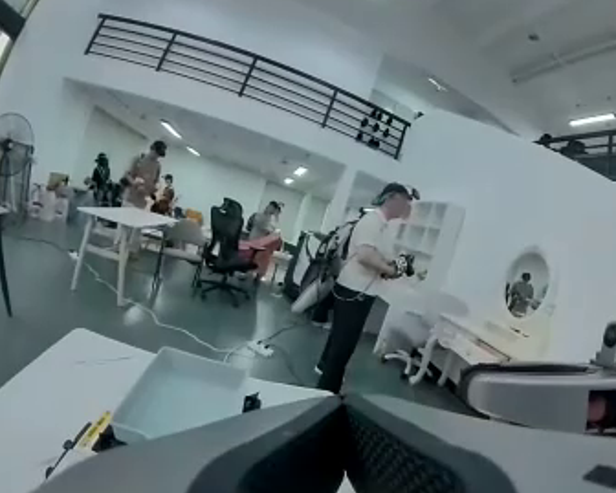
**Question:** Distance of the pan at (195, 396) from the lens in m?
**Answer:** 0.44 meters.

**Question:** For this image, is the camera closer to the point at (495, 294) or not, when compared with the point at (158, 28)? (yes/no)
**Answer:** Yes.

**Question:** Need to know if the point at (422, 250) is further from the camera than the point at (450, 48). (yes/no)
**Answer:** No.

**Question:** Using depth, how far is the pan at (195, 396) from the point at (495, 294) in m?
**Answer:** 2.53 meters.

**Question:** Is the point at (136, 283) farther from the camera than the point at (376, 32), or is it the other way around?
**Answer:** The point at (376, 32).

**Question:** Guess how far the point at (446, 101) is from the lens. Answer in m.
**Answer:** 4.96 meters.

